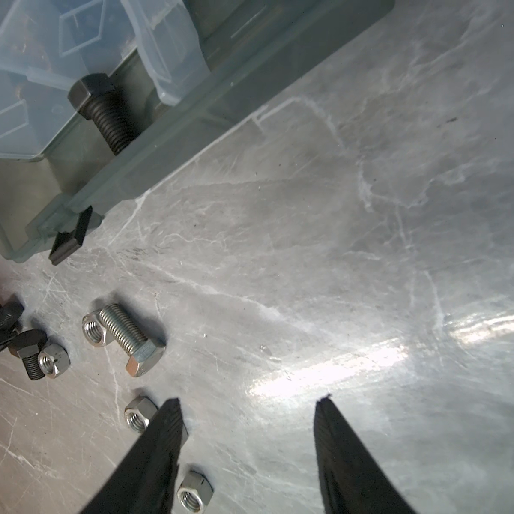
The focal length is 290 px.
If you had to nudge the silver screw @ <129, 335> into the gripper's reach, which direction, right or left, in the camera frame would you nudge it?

Right.

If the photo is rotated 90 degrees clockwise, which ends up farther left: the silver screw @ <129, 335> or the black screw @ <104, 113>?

The silver screw.

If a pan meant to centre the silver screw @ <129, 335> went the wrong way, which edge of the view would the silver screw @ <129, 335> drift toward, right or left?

Left.

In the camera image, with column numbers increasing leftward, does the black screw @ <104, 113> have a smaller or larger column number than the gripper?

Larger.

